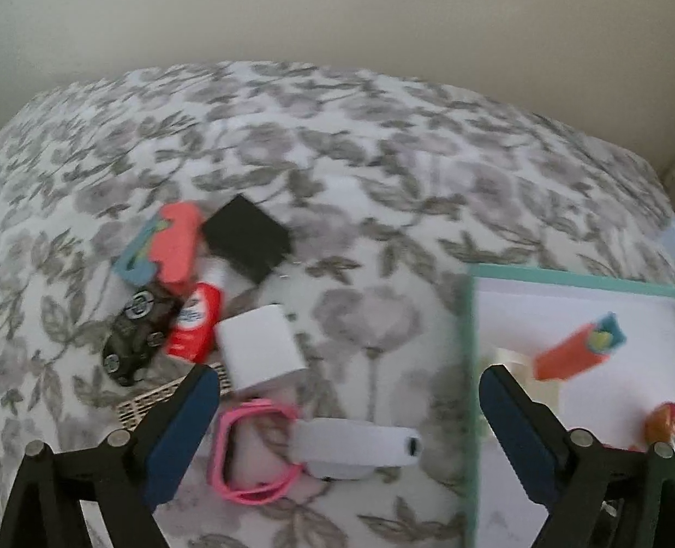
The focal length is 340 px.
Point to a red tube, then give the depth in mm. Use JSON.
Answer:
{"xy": [196, 321], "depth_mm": 181}

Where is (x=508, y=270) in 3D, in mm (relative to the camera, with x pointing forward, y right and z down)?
(195, 109, -3)

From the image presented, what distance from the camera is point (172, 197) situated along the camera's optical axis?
254 millimetres

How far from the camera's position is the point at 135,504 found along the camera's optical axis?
0.152 ft

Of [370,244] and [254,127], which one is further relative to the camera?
[254,127]

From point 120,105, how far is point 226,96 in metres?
0.17

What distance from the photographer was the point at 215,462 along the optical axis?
0.14m

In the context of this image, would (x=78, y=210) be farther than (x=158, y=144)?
No

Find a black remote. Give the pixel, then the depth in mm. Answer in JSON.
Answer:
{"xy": [136, 337], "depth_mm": 170}

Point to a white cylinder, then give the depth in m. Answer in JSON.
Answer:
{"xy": [354, 444], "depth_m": 0.128}

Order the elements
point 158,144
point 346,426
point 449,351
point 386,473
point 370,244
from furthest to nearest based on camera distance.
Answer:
point 158,144 → point 370,244 → point 449,351 → point 386,473 → point 346,426

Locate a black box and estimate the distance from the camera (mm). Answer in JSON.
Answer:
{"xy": [248, 236], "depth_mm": 205}

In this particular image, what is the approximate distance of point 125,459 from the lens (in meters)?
0.06

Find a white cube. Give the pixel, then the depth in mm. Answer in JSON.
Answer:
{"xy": [262, 348], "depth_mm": 168}

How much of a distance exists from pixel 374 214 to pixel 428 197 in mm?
49

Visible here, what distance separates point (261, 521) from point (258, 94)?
0.40 metres

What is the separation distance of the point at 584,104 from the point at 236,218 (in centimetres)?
49.3

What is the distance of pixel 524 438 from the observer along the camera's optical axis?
0.239 ft

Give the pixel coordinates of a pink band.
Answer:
(245, 452)

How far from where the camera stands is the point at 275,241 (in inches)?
8.07

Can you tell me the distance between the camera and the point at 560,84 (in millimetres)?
335

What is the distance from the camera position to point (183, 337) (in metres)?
0.17

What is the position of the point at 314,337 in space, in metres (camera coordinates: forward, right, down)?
(0.198, -0.014, 0.038)
